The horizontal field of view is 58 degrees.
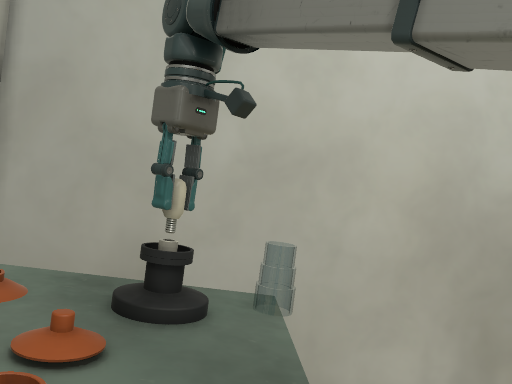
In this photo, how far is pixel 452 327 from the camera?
1217mm

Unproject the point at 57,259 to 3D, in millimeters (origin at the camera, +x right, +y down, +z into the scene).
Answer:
(-489, 166, 1148)

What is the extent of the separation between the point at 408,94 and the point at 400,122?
74 millimetres

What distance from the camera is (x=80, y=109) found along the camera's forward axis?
1.139m

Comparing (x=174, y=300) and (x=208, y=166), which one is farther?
(x=208, y=166)

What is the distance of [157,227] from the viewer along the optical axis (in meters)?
1.161

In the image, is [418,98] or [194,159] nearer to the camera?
[194,159]

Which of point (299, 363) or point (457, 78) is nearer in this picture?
point (299, 363)

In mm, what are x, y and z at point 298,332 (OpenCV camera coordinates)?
(109, 359, 1192)

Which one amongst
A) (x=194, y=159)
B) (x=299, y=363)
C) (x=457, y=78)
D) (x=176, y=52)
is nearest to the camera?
(x=299, y=363)

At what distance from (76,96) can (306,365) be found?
2.907 ft

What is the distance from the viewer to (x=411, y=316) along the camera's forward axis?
1.209 m

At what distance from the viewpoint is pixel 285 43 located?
17.61 inches

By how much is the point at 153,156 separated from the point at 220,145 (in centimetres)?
16.8

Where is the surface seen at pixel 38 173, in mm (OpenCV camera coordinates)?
(-531, -45, 1138)

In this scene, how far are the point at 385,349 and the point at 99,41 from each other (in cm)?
105.8

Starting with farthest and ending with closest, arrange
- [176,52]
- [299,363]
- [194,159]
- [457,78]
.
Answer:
[457,78], [194,159], [176,52], [299,363]

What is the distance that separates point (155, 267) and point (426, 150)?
86.4cm

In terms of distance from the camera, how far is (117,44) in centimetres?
113.9

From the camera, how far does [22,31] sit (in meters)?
1.124

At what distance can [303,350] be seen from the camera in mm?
1195

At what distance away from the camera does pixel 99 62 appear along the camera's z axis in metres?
1.138

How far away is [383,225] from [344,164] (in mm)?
187
